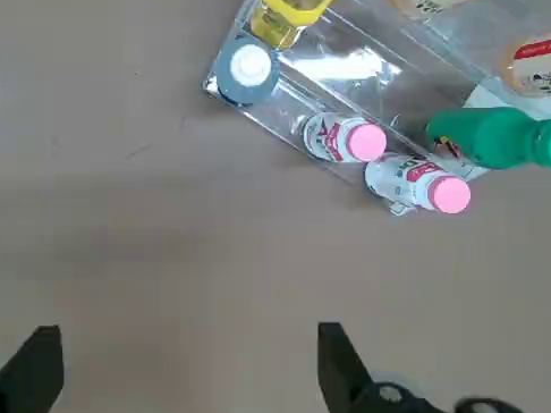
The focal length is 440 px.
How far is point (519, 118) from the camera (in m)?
0.421
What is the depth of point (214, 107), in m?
0.648
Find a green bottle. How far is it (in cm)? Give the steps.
Location: (497, 137)
Endpoints: (502, 108), (502, 168)
Apparent span = 168 - 108 = 60 px
True span ~ 6.0 cm
Depth = focal length * true span / apparent span = 440 * 6.0 / 60 = 44.0 cm
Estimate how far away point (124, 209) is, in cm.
66.9
